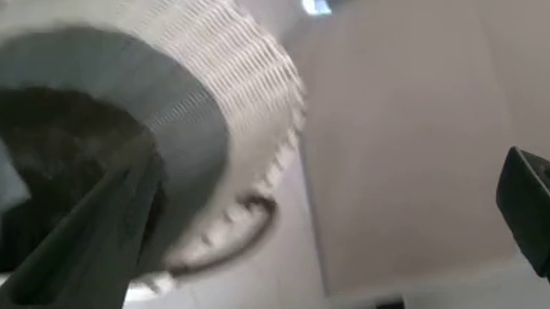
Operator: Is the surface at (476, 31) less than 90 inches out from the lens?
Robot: Yes.
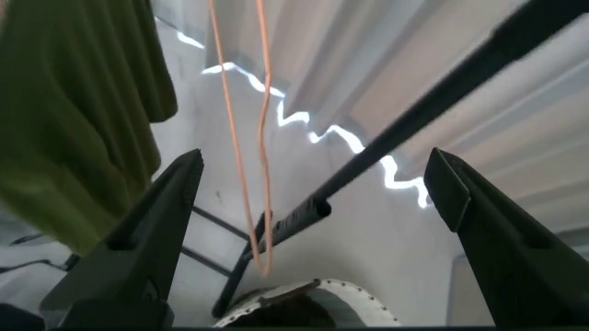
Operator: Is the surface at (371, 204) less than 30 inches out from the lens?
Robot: No.
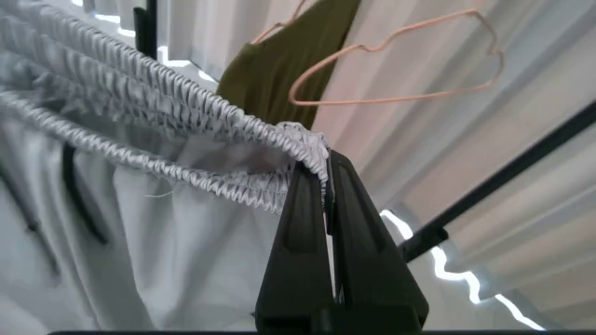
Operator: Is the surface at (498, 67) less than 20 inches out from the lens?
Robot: No.
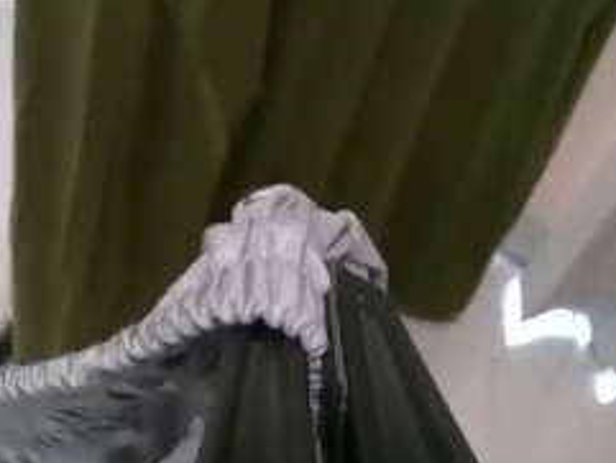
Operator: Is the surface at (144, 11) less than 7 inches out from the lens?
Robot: No.
